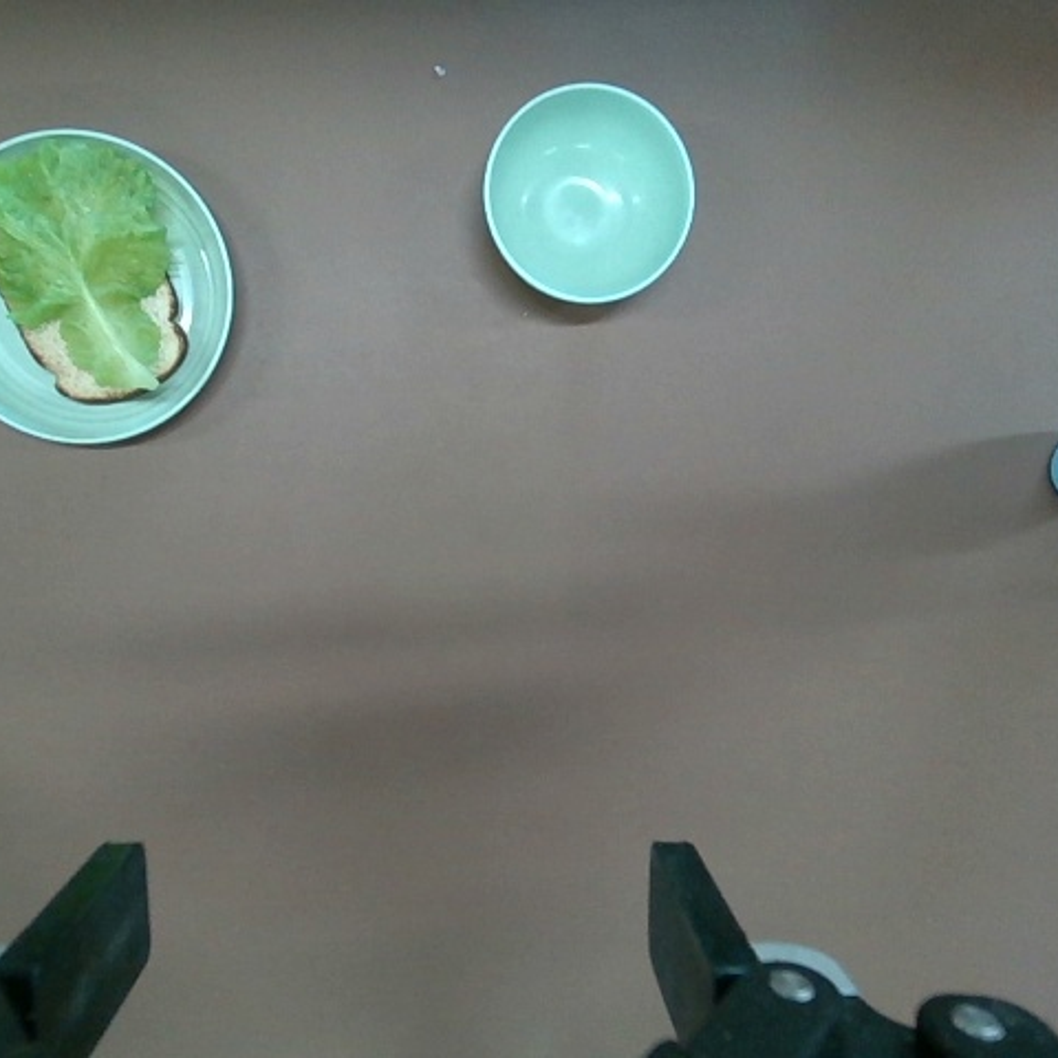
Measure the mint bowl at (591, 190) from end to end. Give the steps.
Actual size: about 13.7 cm
Endpoints: (590, 84), (590, 305)
Apparent size = 305 - 84 = 221 px
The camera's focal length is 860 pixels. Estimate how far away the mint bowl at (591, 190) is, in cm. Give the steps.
Depth = focal length * actual size / apparent size = 860 * 13.7 / 221 = 53.3 cm
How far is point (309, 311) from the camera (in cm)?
58.6
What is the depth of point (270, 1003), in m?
0.644
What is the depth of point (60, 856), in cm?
62.0
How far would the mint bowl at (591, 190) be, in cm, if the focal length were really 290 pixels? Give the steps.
Depth = focal length * actual size / apparent size = 290 * 13.7 / 221 = 18.0 cm
